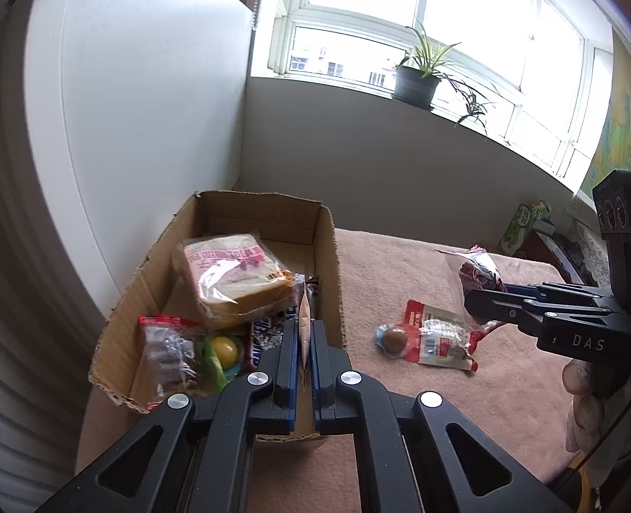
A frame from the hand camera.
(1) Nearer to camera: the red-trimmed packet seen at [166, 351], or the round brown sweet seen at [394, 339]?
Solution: The red-trimmed packet is nearer the lens.
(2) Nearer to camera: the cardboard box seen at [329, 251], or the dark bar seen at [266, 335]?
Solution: The dark bar is nearer the lens.
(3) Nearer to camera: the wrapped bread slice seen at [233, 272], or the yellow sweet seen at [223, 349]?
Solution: The yellow sweet is nearer the lens.
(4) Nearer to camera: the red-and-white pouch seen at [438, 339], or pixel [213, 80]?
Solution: The red-and-white pouch seen at [438, 339] is nearer the lens.
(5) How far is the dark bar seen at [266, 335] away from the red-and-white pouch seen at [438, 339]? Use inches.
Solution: I get 7.2 in.
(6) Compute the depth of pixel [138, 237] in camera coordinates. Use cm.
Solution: Its depth is about 25.0 cm.
